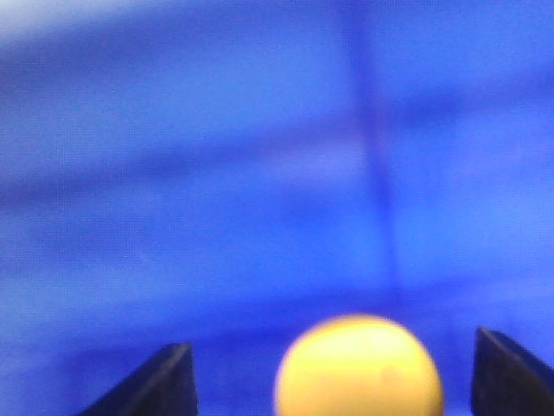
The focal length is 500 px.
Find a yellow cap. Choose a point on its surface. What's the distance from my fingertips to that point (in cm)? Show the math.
Where the fingertips would meet: pixel (333, 374), depth ≈ 11.7 cm
Yellow cap: pixel (359, 405), depth ≈ 10.9 cm
Ahead = object depth - fingertip depth = 10.9 - 11.7 = -0.8 cm
Right of the fingertips ≈ 0.6 cm
Down from the fingertips ≈ 0.4 cm
Distance = √(ahead² + right² + down²) = √((-0.8)² + 0.6² + 0.4²) = 1.1 cm
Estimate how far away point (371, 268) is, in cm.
13.2
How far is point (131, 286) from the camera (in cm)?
12.7
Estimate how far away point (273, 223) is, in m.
0.102
